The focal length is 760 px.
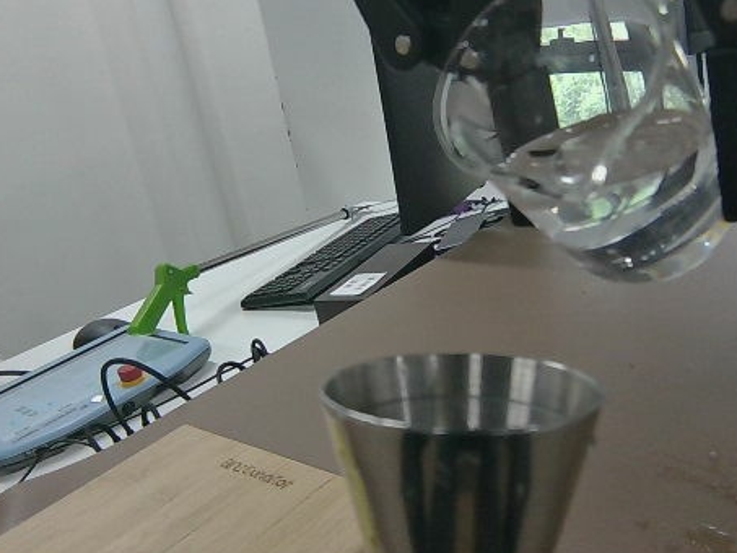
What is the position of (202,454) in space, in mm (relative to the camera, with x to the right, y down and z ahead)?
(-122, 131, 564)

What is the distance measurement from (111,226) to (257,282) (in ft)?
5.168

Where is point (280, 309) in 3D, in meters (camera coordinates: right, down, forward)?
(-0.138, 0.052, 1.201)

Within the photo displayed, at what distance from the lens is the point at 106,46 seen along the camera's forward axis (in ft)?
8.834

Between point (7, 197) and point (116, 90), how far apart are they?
550 mm

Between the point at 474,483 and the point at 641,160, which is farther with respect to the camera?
the point at 641,160

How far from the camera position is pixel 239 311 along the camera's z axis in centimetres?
123.8

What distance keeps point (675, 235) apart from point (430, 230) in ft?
3.738

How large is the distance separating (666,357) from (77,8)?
2.574 m

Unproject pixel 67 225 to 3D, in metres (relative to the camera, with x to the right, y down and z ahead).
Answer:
(-1.036, -0.177, 2.648)

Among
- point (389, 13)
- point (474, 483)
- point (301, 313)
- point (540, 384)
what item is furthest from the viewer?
point (301, 313)

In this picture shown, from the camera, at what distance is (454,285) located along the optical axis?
2.774ft

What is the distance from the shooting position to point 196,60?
8.321 ft

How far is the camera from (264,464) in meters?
0.529

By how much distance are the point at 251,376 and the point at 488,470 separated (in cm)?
63.9

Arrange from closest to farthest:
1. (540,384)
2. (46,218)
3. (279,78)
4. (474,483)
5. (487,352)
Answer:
(474,483) → (540,384) → (487,352) → (279,78) → (46,218)

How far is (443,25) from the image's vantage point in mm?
175

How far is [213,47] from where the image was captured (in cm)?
247.3

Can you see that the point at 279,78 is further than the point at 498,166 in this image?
Yes

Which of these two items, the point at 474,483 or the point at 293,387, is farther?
the point at 293,387

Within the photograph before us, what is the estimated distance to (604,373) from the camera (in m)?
0.585

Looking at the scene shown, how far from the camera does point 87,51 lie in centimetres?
265.7

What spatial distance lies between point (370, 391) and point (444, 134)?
0.068m
